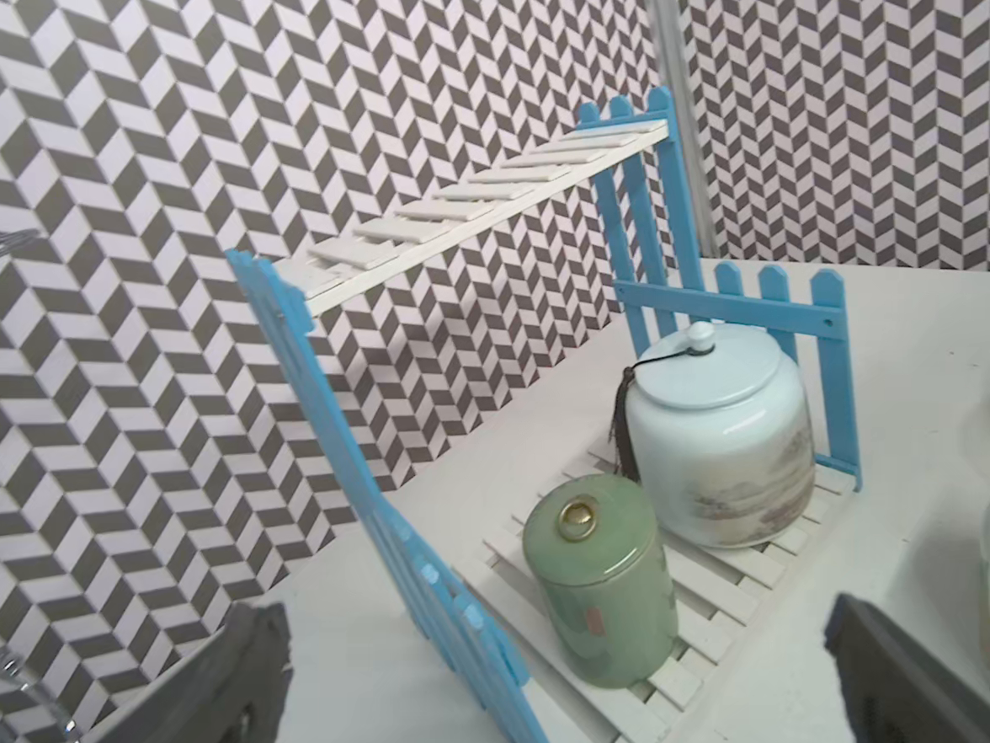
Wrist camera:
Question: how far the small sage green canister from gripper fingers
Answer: 24.4 cm.

